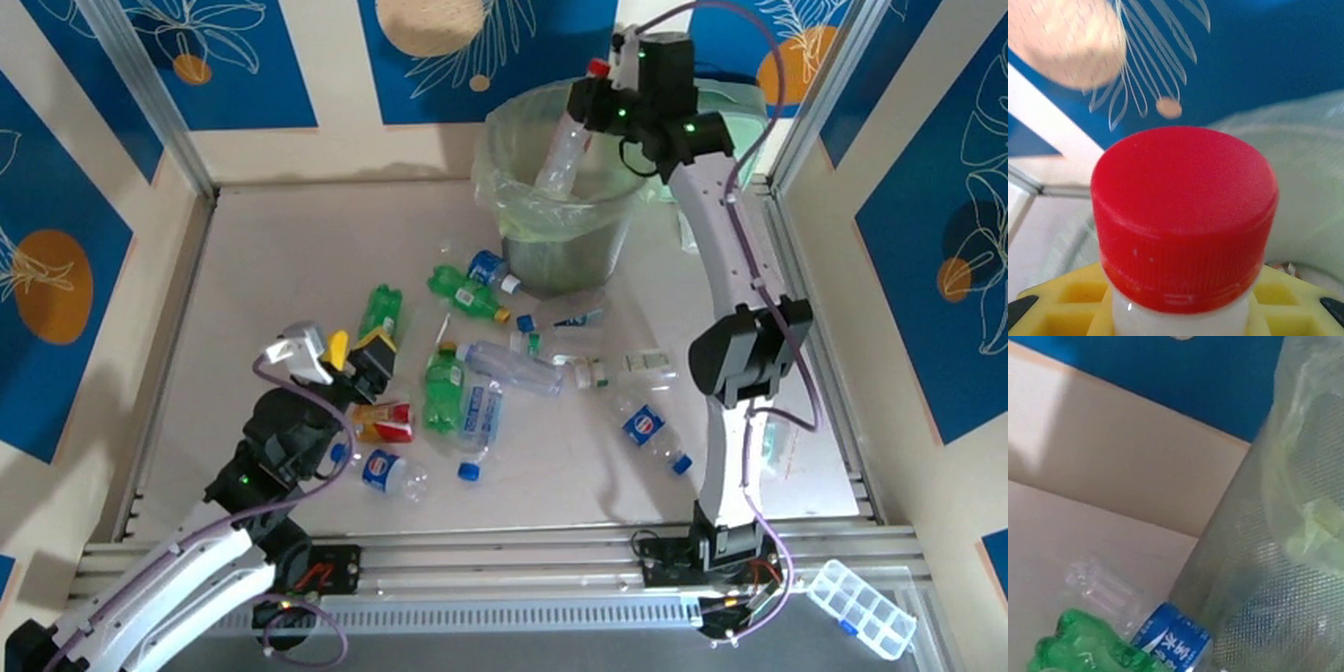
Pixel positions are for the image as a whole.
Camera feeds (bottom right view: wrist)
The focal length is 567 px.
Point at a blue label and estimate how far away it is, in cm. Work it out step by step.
Location: (1173, 635)
Edges: (1146, 620), (1201, 657)
Span in the image = sqrt((1201 - 1146)^2 + (657 - 620)^2) = 66 px
Physical span ≈ 4.8 cm
Distance from the camera = focal length * physical span / span in the image = 567 * 4.8 / 66 = 41.2 cm
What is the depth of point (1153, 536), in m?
0.65
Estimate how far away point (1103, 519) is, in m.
0.63
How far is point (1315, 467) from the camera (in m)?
0.36
